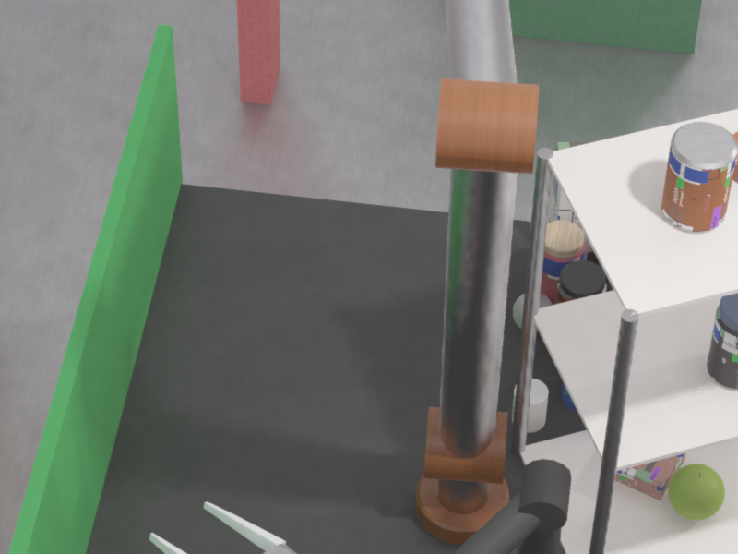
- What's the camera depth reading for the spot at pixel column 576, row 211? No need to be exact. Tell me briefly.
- It's roughly 2.8 meters from the lens.
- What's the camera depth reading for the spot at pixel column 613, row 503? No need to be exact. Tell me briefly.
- It's roughly 3.2 meters from the lens.
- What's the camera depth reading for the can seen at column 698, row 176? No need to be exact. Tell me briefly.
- It's roughly 2.7 meters from the lens.
